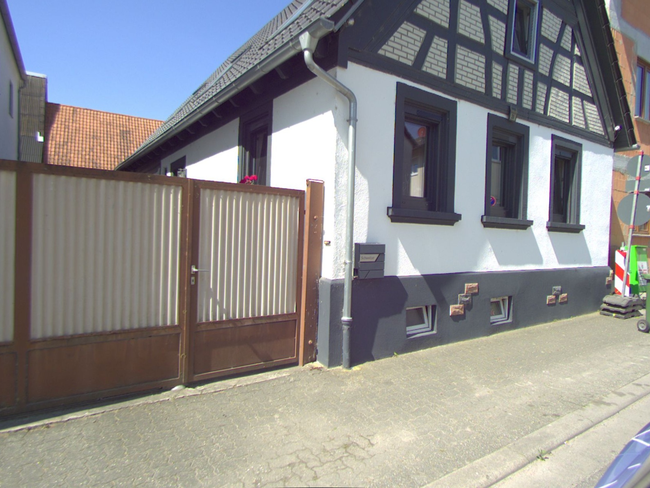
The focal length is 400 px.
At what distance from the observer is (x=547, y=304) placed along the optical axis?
671 cm

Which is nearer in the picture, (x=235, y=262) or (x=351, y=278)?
(x=235, y=262)

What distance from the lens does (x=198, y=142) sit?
7.98m

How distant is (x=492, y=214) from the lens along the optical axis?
5.86 metres

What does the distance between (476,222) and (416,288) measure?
1.51m

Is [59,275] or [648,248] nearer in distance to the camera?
[59,275]

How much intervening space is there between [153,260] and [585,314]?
7.41 m

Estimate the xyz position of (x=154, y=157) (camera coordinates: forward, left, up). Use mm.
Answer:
(11329, 4807, 2366)

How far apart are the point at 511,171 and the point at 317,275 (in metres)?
3.96

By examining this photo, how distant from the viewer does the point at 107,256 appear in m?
3.30

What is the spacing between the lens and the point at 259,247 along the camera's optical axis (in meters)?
4.08

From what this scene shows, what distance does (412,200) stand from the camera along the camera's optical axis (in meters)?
5.17

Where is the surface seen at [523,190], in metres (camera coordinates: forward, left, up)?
(6.35, -3.10, 0.81)

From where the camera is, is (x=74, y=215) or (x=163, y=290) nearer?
(x=74, y=215)

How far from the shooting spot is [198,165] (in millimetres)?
7997

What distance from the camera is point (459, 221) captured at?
5.50 metres

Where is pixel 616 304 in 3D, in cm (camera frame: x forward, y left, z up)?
(758, -542, -108)

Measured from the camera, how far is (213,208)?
148 inches

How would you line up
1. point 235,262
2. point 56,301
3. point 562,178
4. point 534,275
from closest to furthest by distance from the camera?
point 56,301 → point 235,262 → point 534,275 → point 562,178

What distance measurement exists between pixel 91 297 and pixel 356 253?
2.57m

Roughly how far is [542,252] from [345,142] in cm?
427

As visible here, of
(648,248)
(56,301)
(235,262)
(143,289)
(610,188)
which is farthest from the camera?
(648,248)

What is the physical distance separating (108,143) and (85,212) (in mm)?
27054
